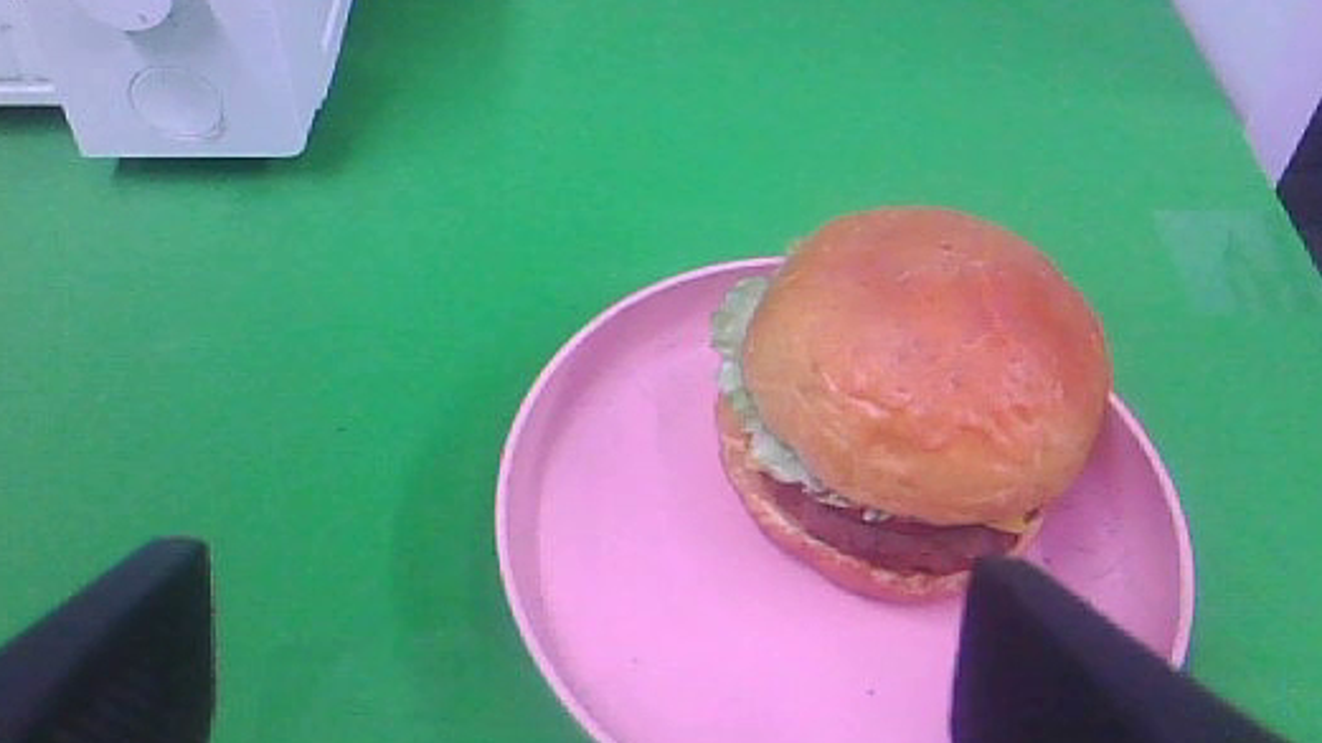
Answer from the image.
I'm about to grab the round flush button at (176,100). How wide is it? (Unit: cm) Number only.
3.4
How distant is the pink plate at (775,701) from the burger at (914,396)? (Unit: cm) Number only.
10.5
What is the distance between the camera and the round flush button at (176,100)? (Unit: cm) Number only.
49.7
